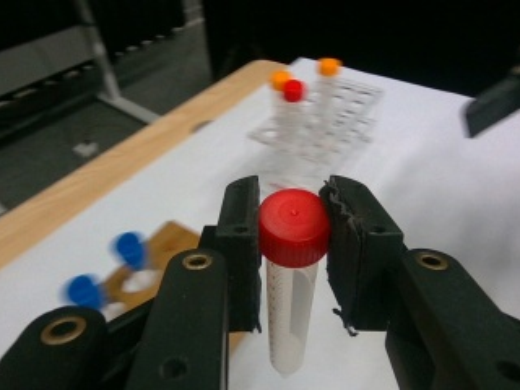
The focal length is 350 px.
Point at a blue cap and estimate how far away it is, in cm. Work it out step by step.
Location: (83, 290)
Opposite edges: (69, 287), (102, 294)
Apparent span = sqrt((102 - 69)^2 + (294 - 287)^2) = 34 px
Real span: about 1.6 cm
Depth = focal length * real span / apparent span = 350 * 1.6 / 34 = 16.5 cm
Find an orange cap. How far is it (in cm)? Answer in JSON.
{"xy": [330, 64], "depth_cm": 34.6}
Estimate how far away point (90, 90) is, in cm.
190.6
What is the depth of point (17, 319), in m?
0.29
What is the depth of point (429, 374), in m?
0.06
